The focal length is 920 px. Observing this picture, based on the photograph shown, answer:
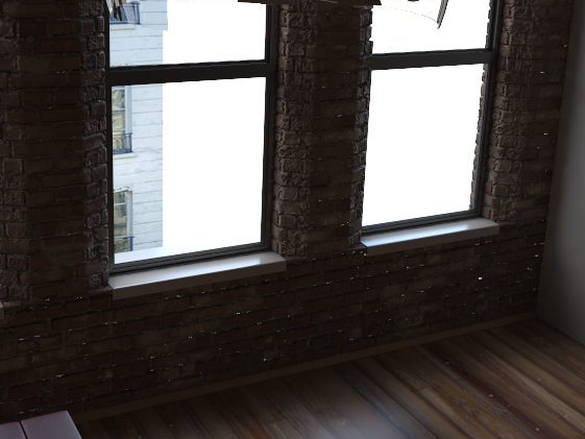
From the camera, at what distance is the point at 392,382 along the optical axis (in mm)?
5182

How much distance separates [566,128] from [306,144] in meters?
1.76

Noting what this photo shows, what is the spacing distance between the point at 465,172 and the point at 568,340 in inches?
48.3

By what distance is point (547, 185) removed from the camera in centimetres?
572

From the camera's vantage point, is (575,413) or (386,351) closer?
(575,413)

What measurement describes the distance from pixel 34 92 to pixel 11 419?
160 centimetres

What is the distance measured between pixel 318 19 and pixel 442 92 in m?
3.66

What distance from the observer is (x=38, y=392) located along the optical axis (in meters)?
4.55

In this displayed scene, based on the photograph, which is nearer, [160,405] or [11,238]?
[11,238]

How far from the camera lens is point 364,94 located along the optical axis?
4.92 meters

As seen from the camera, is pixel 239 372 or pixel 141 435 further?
pixel 239 372

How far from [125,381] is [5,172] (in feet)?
4.16

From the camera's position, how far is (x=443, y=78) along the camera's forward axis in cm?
530

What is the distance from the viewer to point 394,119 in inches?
206

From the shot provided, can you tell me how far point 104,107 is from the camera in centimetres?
431

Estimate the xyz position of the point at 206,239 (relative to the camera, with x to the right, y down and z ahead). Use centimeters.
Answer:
(-45, 10, 491)

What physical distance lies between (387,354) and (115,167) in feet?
6.58

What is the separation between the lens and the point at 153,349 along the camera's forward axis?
15.7ft

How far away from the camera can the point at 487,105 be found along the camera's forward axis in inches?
217

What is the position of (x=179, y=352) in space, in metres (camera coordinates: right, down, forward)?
(-0.58, 0.69, 4.86)

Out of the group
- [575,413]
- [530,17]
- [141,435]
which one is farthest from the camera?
[530,17]

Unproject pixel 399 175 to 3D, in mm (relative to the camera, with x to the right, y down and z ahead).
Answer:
(627, -257, 5375)

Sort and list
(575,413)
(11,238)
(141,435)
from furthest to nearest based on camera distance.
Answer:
(575,413), (141,435), (11,238)
